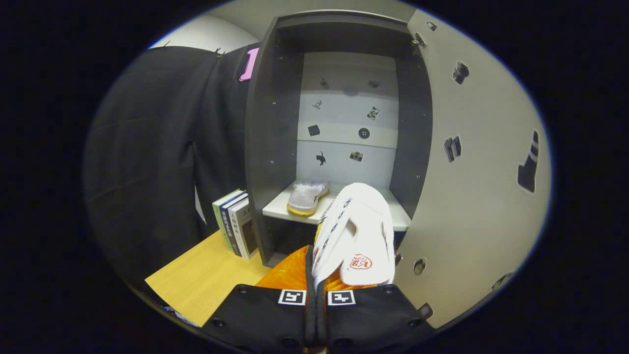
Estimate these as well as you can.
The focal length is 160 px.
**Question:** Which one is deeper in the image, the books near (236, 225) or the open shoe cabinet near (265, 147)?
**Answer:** The books.

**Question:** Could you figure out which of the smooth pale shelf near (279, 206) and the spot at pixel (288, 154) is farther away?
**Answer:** The spot at pixel (288, 154).

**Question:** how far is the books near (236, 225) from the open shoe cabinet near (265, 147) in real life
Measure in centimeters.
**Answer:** 31.3 cm.

